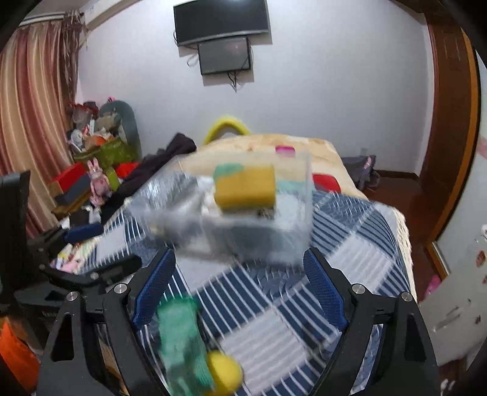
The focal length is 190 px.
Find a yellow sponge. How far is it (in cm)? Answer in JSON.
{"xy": [245, 190], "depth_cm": 19.5}
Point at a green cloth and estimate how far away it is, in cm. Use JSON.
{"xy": [182, 338], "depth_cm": 13.1}
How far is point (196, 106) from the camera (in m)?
1.423
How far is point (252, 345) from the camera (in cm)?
14.7
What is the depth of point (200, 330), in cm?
16.7
